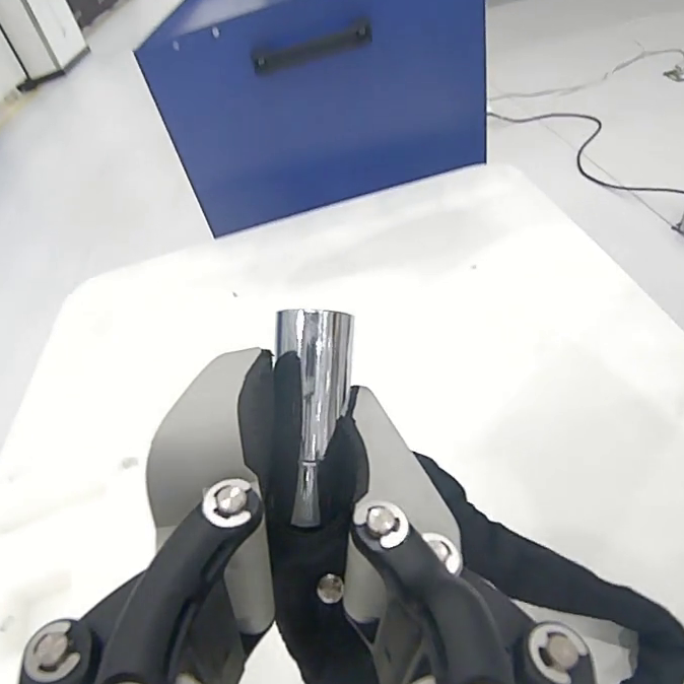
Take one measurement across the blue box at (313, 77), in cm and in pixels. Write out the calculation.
Real span: about 40.2 cm
Edges: (163, 120), (483, 30)
Apparent span = sqrt((483 - 163)^2 + (120 - 30)^2) = 332 px
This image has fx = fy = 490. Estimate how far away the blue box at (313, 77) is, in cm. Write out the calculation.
Distance from the camera = focal length * real span / apparent span = 490 * 40.2 / 332 = 59.3 cm
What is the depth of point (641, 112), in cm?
177.8
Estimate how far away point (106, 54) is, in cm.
530.7
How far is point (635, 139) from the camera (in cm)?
166.9
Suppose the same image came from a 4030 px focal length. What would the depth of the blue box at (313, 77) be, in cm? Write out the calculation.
Distance from the camera = focal length * real span / apparent span = 4030 * 40.2 / 332 = 488.0 cm
